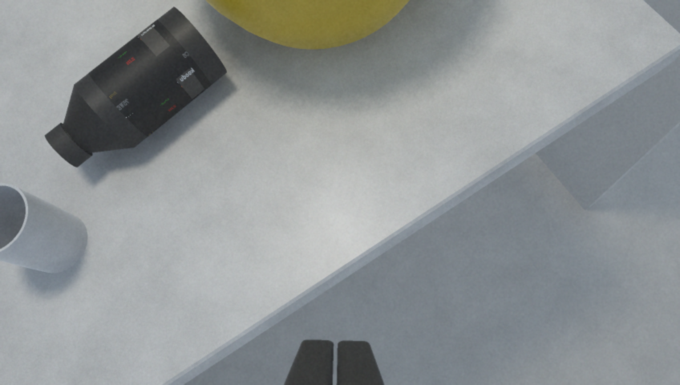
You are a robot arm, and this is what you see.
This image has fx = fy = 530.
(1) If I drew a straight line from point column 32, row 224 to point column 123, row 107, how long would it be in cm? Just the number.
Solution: 9.3
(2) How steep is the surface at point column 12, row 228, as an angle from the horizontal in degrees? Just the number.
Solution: 89
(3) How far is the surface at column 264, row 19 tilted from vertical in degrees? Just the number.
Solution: 10
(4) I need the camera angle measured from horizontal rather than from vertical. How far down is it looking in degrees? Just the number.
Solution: 70
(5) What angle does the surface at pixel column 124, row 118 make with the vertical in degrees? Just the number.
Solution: 33
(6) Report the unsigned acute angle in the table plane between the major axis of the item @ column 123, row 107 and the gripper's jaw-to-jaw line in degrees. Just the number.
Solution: 42
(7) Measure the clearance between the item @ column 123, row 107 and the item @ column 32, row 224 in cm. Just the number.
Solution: 2.9
